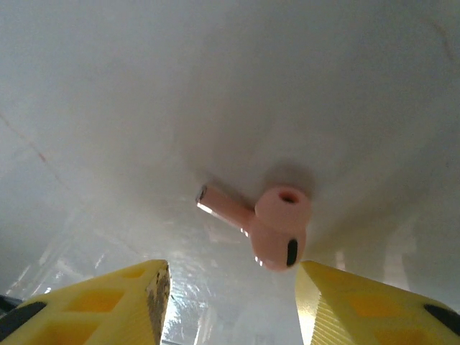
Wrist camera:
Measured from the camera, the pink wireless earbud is 0.07 metres away.
